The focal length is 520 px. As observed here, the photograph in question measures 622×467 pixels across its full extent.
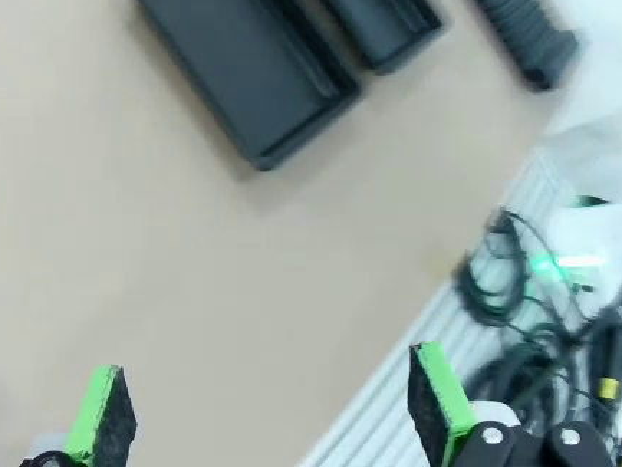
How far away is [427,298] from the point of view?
19.03 inches

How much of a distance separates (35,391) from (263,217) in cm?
21.3

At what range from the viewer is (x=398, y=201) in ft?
1.586

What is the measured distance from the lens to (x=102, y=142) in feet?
1.124

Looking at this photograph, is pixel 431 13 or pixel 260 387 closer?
pixel 260 387

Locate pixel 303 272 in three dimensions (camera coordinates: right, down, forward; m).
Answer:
(-0.006, 0.031, 0.415)

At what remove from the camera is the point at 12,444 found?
0.897 ft

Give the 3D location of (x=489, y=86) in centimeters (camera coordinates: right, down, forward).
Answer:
(22.2, -17.8, 59.9)

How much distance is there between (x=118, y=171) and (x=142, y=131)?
0.120ft

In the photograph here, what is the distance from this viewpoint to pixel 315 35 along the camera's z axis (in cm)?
43.4

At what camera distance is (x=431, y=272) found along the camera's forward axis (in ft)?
1.614

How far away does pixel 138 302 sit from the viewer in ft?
1.114

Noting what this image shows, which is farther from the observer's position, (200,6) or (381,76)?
(381,76)

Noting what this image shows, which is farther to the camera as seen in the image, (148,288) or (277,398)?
(277,398)

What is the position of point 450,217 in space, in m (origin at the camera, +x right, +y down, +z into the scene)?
(0.143, -0.015, 0.518)

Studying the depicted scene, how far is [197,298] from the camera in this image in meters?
0.363

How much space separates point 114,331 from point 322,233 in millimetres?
187

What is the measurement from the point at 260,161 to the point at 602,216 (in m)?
0.662

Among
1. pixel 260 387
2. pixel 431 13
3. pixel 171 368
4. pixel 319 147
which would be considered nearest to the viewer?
pixel 171 368

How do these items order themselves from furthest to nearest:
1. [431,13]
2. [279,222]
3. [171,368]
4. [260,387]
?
[431,13], [279,222], [260,387], [171,368]

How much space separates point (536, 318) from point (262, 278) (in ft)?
1.931

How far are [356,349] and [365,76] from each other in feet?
0.842

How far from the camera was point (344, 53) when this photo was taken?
47.7 centimetres
